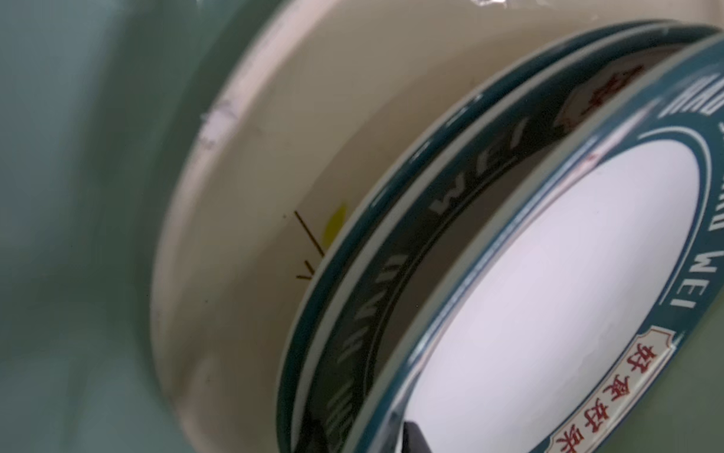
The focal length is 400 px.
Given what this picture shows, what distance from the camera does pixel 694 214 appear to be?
0.131 meters

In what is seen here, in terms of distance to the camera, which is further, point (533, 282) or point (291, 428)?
point (533, 282)

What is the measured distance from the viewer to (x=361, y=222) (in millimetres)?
79

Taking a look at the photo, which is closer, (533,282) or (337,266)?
(337,266)

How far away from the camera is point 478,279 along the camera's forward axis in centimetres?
7.0

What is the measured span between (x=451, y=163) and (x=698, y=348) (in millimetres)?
182

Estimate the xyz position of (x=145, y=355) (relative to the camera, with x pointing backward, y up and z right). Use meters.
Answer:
(-0.113, -0.034, -0.061)

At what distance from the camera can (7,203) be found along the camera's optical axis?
0.085 metres

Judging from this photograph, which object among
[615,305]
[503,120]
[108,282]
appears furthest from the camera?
[615,305]

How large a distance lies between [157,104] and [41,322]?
0.057 m

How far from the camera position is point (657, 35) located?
0.259 ft

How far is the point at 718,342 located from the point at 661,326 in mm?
26

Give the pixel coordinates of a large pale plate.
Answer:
(357, 82)

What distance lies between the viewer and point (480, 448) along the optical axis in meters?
0.152

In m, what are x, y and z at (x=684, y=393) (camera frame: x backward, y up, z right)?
(-0.183, -0.071, 0.148)

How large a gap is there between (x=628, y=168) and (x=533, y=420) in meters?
0.111

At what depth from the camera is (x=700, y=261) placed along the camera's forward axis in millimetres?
153

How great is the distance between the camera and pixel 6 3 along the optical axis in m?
0.073
